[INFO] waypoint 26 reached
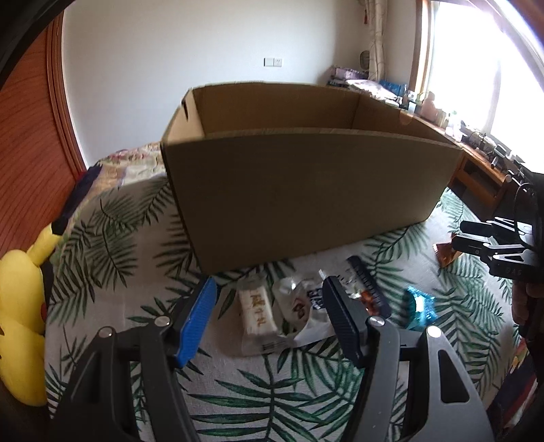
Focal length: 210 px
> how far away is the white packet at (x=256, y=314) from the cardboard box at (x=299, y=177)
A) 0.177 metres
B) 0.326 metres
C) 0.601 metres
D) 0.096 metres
D)
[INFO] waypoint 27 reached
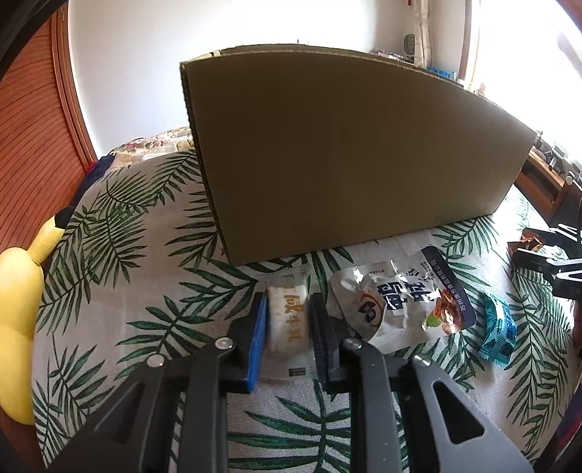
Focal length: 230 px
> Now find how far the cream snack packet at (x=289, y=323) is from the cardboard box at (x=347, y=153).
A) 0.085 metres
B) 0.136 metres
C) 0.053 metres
A)
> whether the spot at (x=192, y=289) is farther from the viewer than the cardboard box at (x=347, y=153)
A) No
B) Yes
B)
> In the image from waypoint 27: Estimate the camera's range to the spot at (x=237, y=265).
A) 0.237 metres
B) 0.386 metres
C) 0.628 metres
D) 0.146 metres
D)
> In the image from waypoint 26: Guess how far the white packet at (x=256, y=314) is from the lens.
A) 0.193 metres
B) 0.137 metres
B)
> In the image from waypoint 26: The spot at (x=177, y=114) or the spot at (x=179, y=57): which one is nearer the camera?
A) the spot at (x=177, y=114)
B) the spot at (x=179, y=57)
A)
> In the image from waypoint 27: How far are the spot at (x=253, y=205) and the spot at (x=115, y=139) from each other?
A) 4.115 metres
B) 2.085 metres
B)
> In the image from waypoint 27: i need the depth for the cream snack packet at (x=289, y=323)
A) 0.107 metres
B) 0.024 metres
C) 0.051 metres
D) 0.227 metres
A)
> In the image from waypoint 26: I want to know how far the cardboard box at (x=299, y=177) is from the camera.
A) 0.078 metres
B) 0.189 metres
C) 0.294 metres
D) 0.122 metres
D)
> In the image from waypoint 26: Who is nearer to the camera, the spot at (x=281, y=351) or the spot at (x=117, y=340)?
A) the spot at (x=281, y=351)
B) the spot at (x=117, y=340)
B)
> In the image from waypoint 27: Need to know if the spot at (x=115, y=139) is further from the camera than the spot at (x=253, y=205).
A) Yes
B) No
A)
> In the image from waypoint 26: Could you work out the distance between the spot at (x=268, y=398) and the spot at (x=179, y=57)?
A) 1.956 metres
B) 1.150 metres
A)
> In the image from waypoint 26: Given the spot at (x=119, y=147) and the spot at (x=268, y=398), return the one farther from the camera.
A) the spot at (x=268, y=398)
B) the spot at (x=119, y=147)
B)
